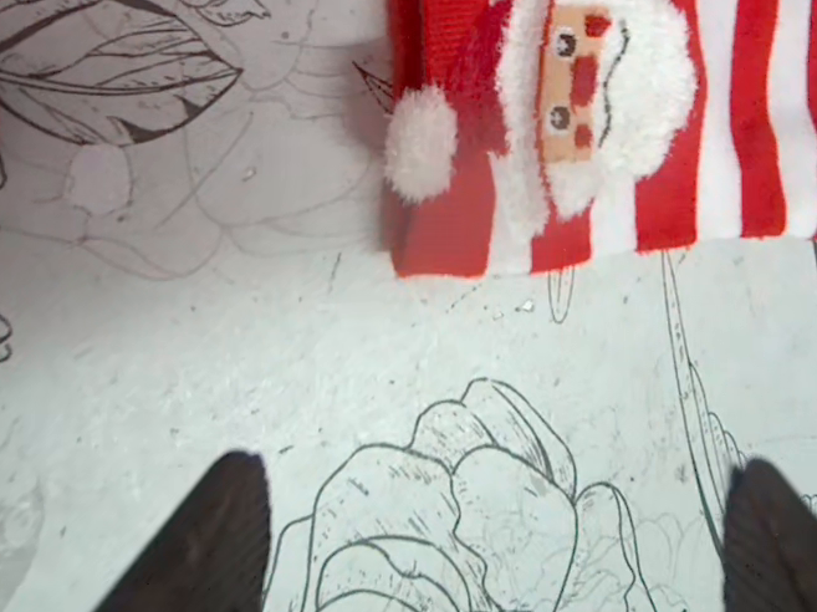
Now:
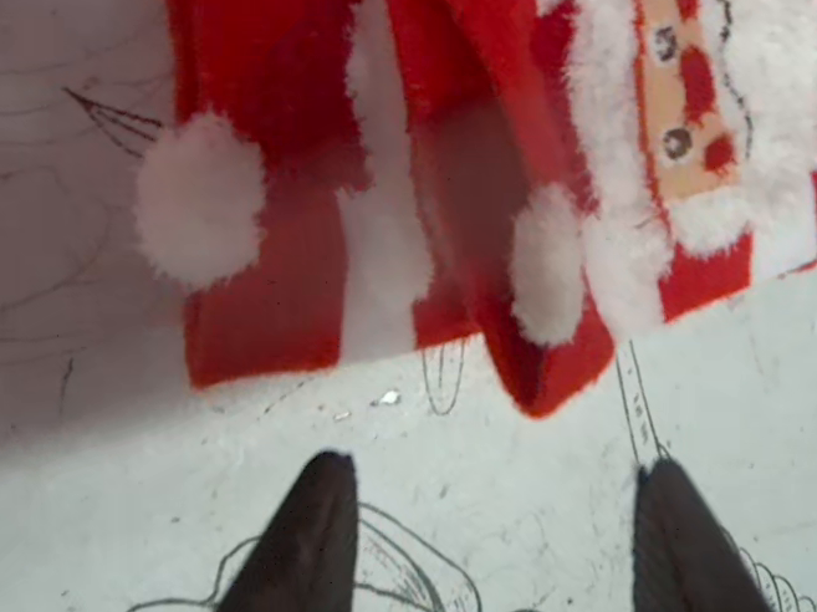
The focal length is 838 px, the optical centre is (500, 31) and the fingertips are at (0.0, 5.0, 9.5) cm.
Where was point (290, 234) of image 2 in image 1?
[465, 177]
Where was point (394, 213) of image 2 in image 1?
[523, 172]
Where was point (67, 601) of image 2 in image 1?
[321, 436]
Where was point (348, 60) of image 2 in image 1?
[499, 64]
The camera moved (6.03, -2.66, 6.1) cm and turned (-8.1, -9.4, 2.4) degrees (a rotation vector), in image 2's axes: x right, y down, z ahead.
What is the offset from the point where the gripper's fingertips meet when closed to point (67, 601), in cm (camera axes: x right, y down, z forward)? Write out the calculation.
Same point in image 1: (321, 436)
Lens distortion: small
With the camera's turn undone = (321, 436) rotated by (8.1, 9.4, -2.4) degrees = (480, 296)
Disparity in x = 480 − 67 = 413 px
Pixels from centre = 480 − 500 = -20 px
Depth = (focal length × move right − pixels from centre × move ahead) ÷ disparity = (838 × 6.03 − (-20) × 6.1) ÷ 413 = (5053.14 − (-122)) ÷ 413 = 5175.14 ÷ 413 = 12.5 cm
Right of the camera ≈ -6.4 cm
Down from the camera ≈ 8.0 cm
Offset = (right, down, depth) − fingertips = (-6.4, 8.0, 12.5) − (0.0, 5.0, 9.5) = (-6.4, 3.0, 3.0) cm
Would the fingertips close on that exact spot? no
